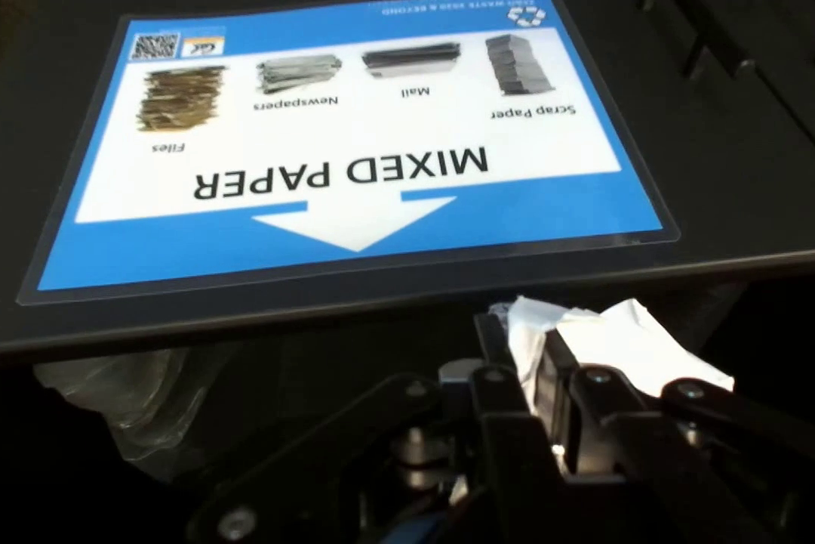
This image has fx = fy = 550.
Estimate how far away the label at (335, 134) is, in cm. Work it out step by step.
Actual size ~ 27.7 cm
Endpoints: (81, 156), (607, 112)
Size in the image = sqrt((607 - 81)**2 + (156 - 112)**2) = 528 px
Distance = focal length * actual size / size in the image = 550 * 27.7 / 528 = 28.9 cm
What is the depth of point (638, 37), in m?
0.340
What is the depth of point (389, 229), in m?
0.253
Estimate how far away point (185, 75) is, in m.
0.327
